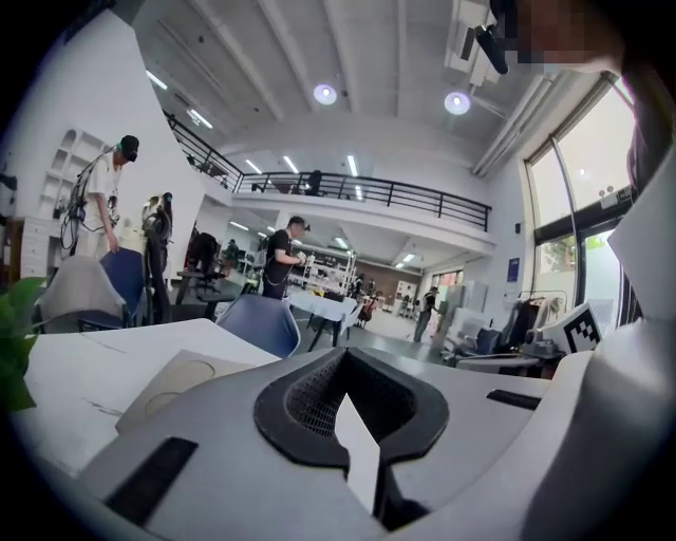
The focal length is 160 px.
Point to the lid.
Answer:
(174, 378)

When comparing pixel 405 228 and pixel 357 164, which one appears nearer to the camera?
pixel 405 228

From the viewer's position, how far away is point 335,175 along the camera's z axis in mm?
3745

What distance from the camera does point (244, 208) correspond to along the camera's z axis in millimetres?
4155

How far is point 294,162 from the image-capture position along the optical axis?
5.134 metres

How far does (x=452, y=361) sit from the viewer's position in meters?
2.303

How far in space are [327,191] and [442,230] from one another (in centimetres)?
286.6

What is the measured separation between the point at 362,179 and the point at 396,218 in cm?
139.5

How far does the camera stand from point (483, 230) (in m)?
3.038

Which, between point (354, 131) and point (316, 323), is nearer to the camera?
point (316, 323)

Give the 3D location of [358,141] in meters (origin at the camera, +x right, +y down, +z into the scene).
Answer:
(0.506, -3.663, 3.798)

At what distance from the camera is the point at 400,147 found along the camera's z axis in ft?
11.720

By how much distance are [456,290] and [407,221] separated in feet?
7.413

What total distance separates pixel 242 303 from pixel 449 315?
4397mm

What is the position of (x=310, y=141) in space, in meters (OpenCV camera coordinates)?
(-0.958, -4.035, 4.153)

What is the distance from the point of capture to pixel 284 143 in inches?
168.93

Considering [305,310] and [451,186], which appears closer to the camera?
[305,310]

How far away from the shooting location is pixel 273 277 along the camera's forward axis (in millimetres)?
1697
